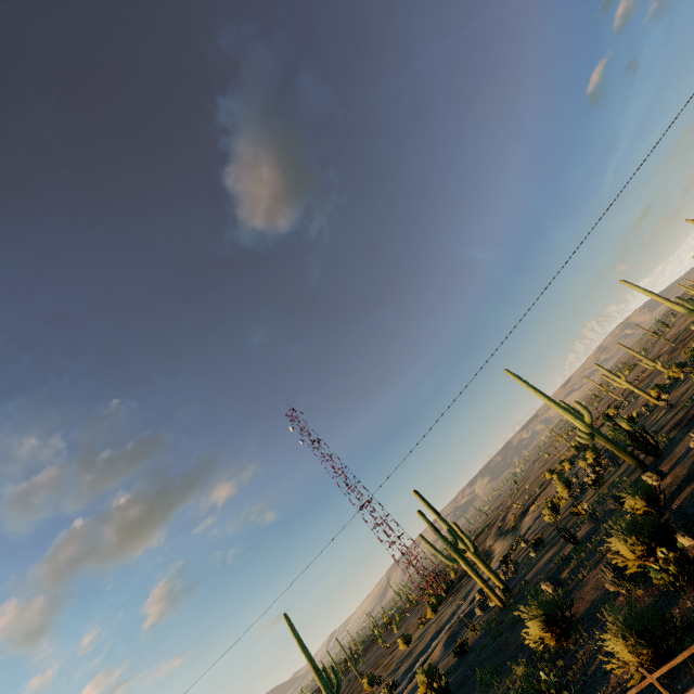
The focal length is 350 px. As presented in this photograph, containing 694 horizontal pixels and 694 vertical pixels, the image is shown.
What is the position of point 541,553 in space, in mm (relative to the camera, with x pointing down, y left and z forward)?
(16929, -15952, 28438)

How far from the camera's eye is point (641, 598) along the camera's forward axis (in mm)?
11664

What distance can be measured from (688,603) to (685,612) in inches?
13.7

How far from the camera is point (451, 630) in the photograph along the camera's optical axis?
31.9 m

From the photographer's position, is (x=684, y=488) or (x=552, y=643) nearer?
(x=552, y=643)

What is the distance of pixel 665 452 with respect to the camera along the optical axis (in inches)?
890

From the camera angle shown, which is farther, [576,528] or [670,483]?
[576,528]

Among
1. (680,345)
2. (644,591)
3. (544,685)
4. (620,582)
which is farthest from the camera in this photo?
(680,345)

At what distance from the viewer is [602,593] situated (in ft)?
47.1

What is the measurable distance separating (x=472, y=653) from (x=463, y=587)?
4300cm

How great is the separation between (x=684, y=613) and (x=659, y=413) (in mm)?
34104

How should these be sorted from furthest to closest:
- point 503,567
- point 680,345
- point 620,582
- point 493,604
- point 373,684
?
point 680,345, point 373,684, point 503,567, point 493,604, point 620,582

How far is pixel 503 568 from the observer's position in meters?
34.8

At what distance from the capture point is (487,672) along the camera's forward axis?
17047 mm

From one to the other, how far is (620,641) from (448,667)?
21711mm

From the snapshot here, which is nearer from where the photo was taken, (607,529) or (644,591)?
(644,591)

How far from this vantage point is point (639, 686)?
22.6 feet

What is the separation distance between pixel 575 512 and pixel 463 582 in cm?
4653

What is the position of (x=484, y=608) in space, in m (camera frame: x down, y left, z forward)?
(21.24, -11.12, 28.14)

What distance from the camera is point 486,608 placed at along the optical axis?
95.5ft

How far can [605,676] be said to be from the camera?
9977 millimetres

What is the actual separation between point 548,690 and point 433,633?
42764 mm

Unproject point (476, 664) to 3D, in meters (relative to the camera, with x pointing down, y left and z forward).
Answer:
(18.34, -7.49, 20.06)
